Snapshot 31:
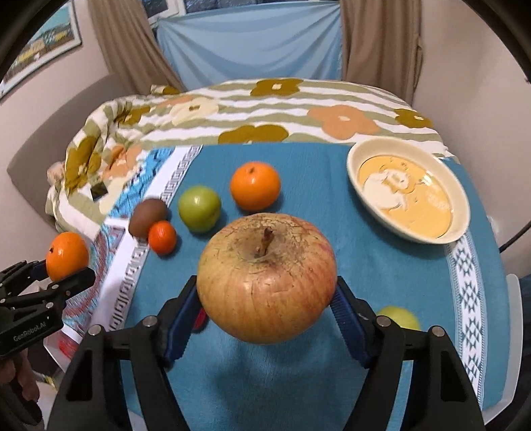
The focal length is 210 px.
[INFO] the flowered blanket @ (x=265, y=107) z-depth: 82.7 cm
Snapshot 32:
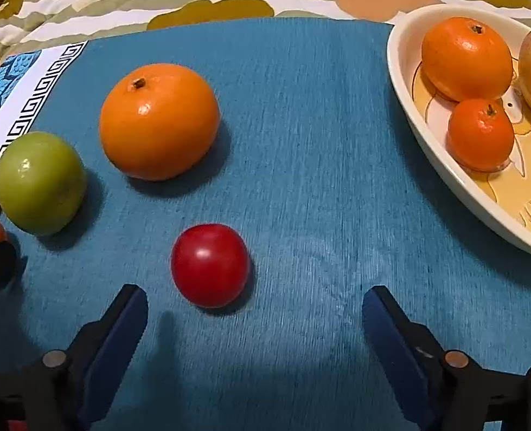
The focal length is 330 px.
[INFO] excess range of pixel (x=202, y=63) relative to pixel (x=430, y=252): 7.2 cm
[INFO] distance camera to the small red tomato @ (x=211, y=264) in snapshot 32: 11.9 cm
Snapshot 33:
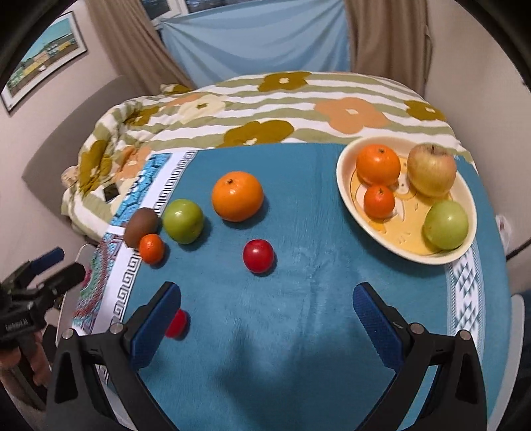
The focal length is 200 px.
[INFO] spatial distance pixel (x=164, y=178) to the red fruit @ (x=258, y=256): 24.8 cm
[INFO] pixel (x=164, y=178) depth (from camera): 32.6 cm
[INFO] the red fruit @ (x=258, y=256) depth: 19.2 cm
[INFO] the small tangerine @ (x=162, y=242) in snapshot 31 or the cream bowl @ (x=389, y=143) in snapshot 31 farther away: the cream bowl
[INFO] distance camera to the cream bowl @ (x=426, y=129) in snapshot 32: 12.6 cm
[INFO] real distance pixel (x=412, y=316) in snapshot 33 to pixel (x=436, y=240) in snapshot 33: 8.0 cm
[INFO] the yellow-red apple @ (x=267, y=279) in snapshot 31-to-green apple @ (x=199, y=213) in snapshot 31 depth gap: 13.8 cm
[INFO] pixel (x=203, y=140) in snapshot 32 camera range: 14.7 cm
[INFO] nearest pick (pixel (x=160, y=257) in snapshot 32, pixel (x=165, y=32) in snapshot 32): pixel (x=160, y=257) in snapshot 32
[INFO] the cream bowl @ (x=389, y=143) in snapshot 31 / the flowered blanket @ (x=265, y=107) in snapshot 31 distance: 68.5 cm
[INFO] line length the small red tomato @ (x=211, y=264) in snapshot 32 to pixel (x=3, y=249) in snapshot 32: 11.8 cm
